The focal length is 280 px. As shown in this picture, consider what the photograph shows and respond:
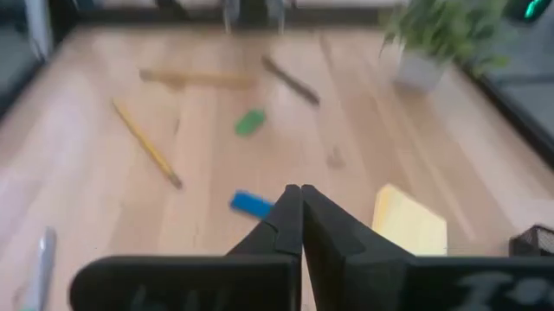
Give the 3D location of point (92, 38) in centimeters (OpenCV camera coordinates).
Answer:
(-34.7, -21.7, 52.6)

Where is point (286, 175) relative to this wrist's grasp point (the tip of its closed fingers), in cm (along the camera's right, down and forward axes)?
(0.3, 0.9, 22.7)

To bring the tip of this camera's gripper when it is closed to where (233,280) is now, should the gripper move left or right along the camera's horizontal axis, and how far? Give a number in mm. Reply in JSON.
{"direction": "left", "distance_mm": 16}

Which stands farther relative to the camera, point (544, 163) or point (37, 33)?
point (37, 33)

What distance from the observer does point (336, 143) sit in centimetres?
37.2

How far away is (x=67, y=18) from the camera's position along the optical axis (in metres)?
0.522

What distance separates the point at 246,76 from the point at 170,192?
9.28 inches

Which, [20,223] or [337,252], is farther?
[20,223]

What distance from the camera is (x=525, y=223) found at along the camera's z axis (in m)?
0.304

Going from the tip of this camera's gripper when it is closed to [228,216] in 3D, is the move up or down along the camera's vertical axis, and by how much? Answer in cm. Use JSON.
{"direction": "down", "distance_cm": 4.9}

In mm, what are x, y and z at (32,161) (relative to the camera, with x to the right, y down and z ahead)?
(-294, 10, 336)

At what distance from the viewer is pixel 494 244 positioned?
0.288 meters

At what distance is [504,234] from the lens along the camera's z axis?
0.295 metres

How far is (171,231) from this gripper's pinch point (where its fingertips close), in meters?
0.219

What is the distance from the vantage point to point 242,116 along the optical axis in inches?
15.78

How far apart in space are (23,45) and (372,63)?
618mm

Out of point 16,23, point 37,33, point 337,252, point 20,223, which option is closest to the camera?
point 337,252

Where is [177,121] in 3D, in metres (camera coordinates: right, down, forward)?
(-0.137, -0.044, 0.389)

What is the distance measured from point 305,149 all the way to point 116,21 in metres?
0.478

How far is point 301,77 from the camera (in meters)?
0.468

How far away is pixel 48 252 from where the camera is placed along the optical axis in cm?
26.5

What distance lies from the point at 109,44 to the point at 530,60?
2.844m

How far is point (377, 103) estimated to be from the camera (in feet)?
1.414

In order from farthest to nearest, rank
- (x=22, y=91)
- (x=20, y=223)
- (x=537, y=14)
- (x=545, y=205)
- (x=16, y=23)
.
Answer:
(x=537, y=14) > (x=16, y=23) > (x=22, y=91) > (x=545, y=205) > (x=20, y=223)

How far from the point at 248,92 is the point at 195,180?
0.176 meters

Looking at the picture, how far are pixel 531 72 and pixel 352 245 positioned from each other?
2774 mm

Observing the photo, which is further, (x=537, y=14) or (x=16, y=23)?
(x=537, y=14)
